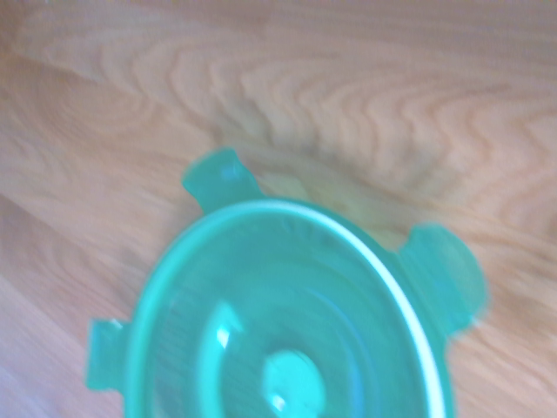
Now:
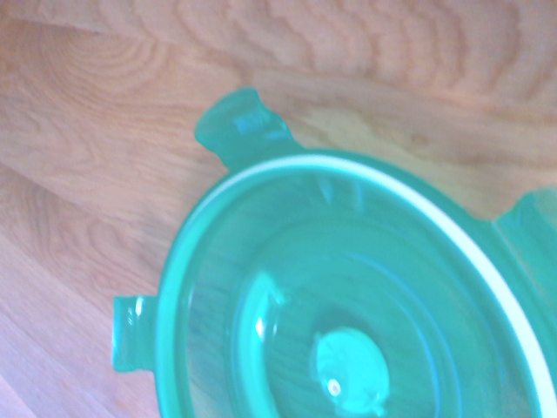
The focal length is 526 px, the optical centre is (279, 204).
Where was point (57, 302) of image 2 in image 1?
[13, 310]
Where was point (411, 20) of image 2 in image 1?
[344, 120]
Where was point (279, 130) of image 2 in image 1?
[238, 184]
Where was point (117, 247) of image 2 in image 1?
[82, 265]
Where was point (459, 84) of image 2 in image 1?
[372, 170]
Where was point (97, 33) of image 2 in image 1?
[94, 83]
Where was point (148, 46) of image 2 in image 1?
[138, 101]
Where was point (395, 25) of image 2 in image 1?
[333, 121]
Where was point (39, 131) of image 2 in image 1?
[24, 155]
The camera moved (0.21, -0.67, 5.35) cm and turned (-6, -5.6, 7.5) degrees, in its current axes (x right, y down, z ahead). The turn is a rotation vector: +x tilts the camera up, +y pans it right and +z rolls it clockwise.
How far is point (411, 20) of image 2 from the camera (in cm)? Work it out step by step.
In image 1: (344, 120)
Lens distortion: small
Corrected for the turn = (344, 120) rotated by (6, 5.6, -7.5) degrees = (383, 49)
Shift in y = 49 - 20 = 29 px
Pixels from centre = 49 - 204 = -155 px
Depth = (focal length × move down - pixels from centre × move ahead) / shift = (526 × (-0.67) - (-155) × 5.35) / 29 = (-352.42 - (-829.25)) / 29 = 476.83 / 29 = 16.4 cm
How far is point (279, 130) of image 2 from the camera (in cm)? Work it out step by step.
In image 1: (238, 184)
Lens distortion: small
Corrected for the turn = (238, 184) rotated by (6, 5.6, -7.5) degrees = (283, 131)
Shift in x = 283 - 279 = 4 px, too small to triangulate
Estimated depth ≈ 20.6 cm
